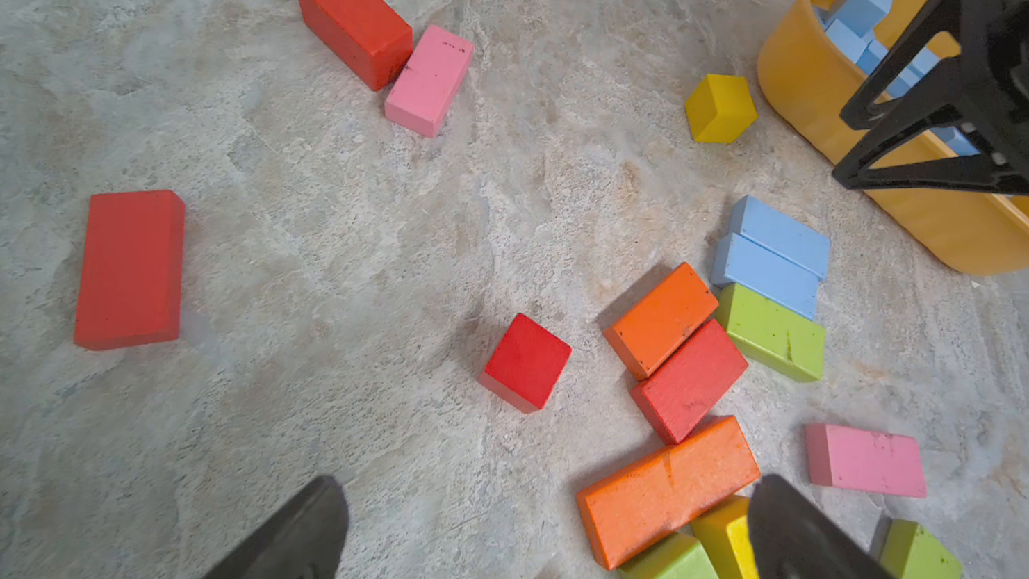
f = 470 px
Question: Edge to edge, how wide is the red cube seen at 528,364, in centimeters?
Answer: 2.9 cm

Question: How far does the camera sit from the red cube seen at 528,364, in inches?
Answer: 7.7 in

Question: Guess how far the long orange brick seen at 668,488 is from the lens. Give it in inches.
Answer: 8.2 in

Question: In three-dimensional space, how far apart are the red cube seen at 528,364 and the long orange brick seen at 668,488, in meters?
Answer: 0.083 m

